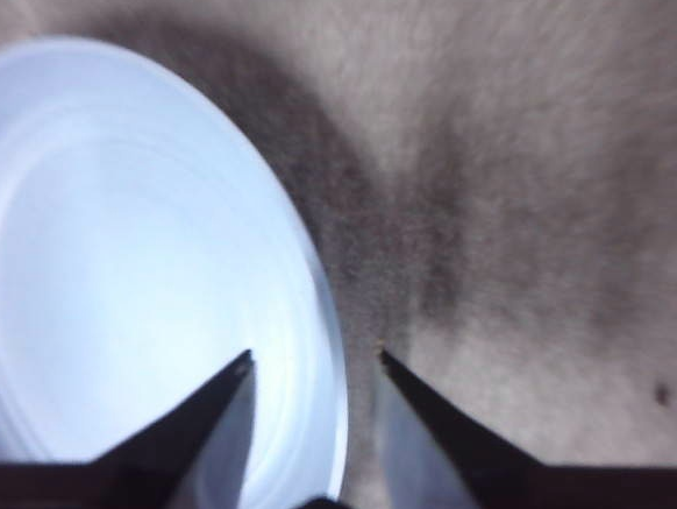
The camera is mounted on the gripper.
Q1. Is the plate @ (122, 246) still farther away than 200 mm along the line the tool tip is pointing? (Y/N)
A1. N

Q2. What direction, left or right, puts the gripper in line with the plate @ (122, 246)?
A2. left

